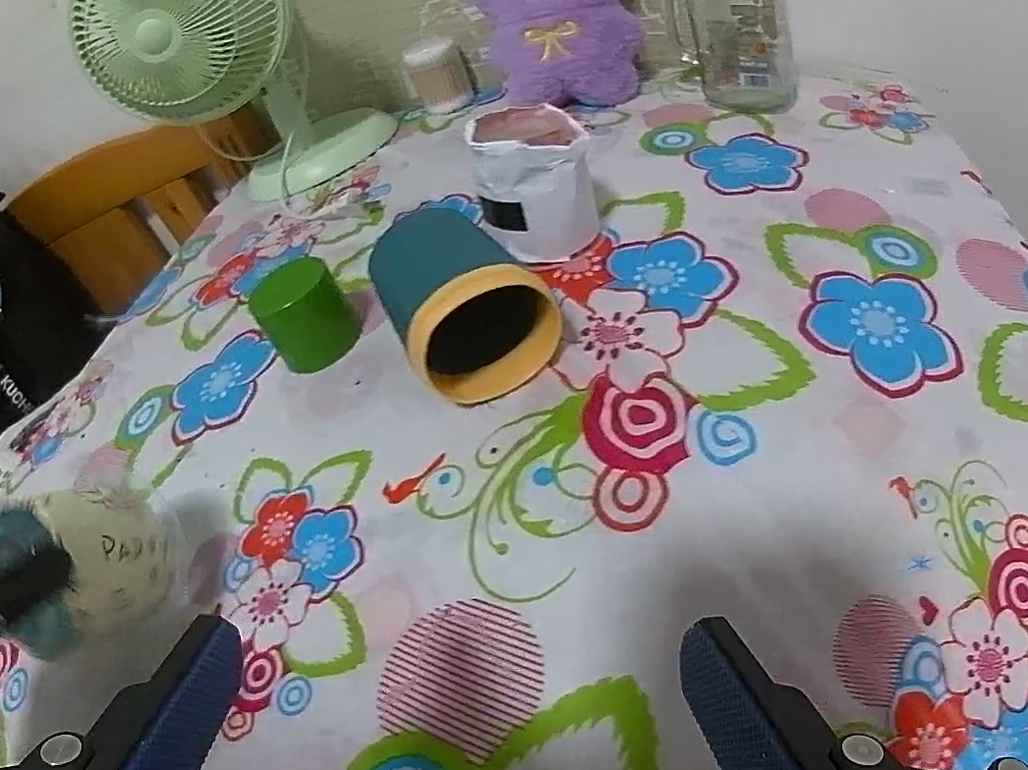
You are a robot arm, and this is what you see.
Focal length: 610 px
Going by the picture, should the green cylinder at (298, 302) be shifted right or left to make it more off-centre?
left
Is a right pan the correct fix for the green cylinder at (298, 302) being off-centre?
no
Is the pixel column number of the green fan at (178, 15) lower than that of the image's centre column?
yes
